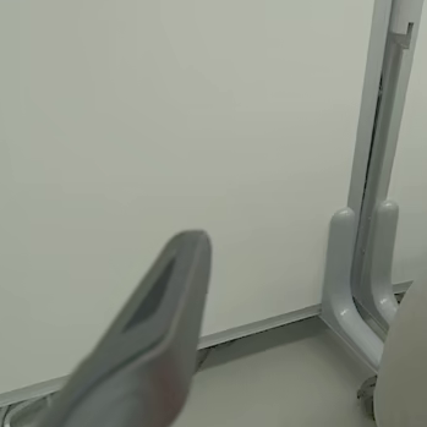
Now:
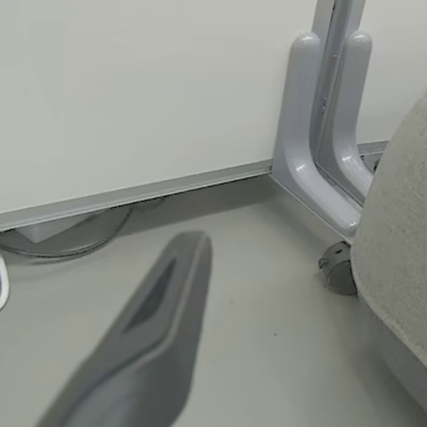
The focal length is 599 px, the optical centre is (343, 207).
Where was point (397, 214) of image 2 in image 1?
[397, 372]
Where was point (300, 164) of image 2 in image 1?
[343, 309]
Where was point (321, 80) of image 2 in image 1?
[357, 240]
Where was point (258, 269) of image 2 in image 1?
[308, 398]
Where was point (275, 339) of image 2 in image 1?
out of view
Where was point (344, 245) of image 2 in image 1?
[375, 378]
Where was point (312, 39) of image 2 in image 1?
[348, 212]
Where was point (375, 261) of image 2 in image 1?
[384, 405]
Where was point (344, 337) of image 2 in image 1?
out of view
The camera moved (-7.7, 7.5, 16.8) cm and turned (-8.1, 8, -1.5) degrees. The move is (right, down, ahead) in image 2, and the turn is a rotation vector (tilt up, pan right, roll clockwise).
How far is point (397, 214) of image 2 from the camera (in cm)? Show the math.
Match in image 1: (397, 372)
Lens distortion: small
Corrected for the turn = (397, 372) rotated by (8.1, -8, 1.5) degrees = (310, 284)
Parallax in x = 310 - 397 = -87 px
Pixels from centre = 310 - 343 = -33 px
Depth = (focal length * move right - pixels from centre * move ahead) / parallax = (599 * (-7.7) - (-33) * 16.8) / (-87) = (-4612.3 - (-554.4)) / (-87) = -4057.9 / (-87) = 46.6 cm
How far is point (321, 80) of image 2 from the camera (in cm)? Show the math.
Match in image 1: (357, 240)
Lens distortion: small
Corrected for the turn = (357, 240) rotated by (8.1, -8, 1.5) degrees = (273, 154)
Parallax in y = 154 - 80 = 74 px
Pixels from centre = 154 - 207 = -53 px
Depth = (focal length * move down - pixels from centre * move ahead) / parallax = (599 * 7.5 - (-53) * 16.8) / 74 = (4492.5 - (-890.4)) / 74 = 5382.9 / 74 = 72.7 cm
